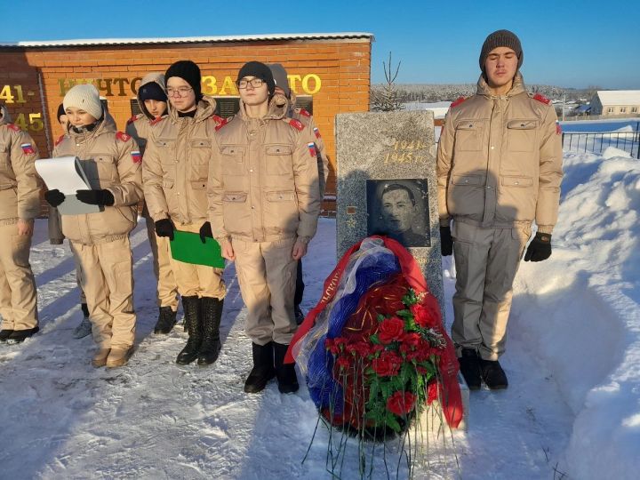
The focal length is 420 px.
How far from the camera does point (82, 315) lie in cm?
421

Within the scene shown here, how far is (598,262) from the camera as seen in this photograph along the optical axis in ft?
12.8

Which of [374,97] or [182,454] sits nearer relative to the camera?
[182,454]

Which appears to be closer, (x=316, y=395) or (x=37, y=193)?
(x=316, y=395)

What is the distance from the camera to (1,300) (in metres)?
3.76

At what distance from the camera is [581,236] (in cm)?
464

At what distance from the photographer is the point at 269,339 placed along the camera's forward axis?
2.99 metres

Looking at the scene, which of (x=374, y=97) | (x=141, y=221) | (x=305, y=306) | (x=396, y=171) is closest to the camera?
(x=396, y=171)

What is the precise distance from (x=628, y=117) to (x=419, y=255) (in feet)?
218

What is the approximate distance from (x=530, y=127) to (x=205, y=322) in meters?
2.73

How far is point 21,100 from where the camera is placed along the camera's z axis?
7730mm

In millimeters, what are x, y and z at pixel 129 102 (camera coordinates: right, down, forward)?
(-3521, -2536, 7742)

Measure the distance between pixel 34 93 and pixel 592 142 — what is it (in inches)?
842

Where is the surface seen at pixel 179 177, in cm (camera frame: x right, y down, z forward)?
(-104, -46, 310)

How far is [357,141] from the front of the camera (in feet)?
9.46

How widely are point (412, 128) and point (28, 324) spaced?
367cm

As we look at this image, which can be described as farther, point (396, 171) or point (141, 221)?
point (141, 221)

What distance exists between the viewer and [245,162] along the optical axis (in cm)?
266

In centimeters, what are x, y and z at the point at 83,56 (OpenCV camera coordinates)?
(-427, -331, 756)

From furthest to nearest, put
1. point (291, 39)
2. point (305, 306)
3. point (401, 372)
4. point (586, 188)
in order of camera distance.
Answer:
point (291, 39) > point (586, 188) > point (305, 306) > point (401, 372)

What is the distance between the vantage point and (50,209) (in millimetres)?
3529

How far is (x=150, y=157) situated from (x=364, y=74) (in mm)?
4906

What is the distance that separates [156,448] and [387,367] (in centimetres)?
145
